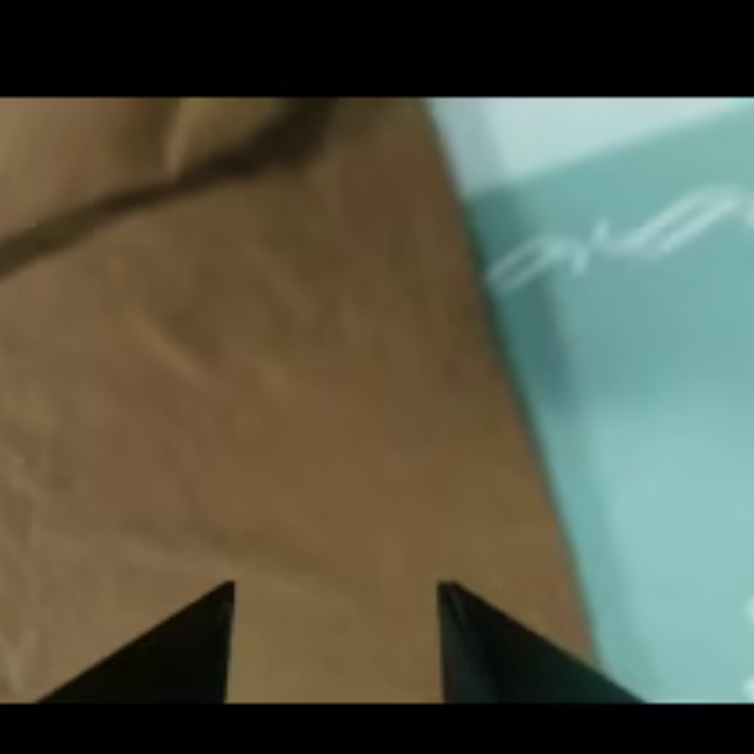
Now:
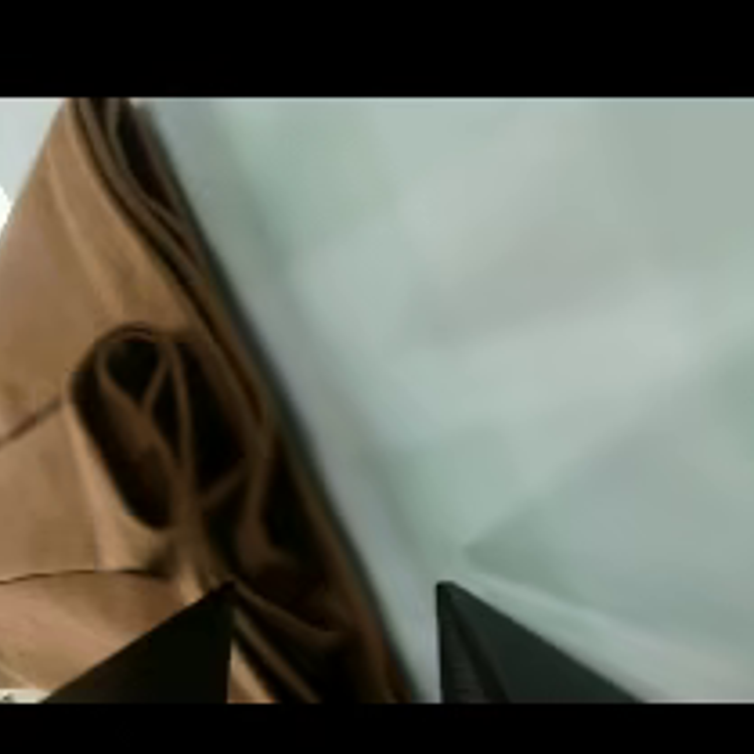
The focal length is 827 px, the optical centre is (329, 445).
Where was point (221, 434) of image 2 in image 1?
out of view
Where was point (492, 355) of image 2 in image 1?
out of view
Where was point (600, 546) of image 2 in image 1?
out of view
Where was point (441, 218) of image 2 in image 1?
out of view
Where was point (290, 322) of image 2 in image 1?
out of view
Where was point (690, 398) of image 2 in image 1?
out of view
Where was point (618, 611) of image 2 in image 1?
out of view
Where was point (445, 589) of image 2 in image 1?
on the gripper
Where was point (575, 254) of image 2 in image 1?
out of view
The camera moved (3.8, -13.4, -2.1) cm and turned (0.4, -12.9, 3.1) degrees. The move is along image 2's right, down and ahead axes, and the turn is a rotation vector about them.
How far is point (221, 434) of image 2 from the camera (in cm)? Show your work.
In image 1: out of view, so can't triangulate
Depth ~ 20.1 cm
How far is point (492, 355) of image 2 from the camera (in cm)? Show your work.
In image 1: out of view, so can't triangulate
Depth ~ 15.4 cm
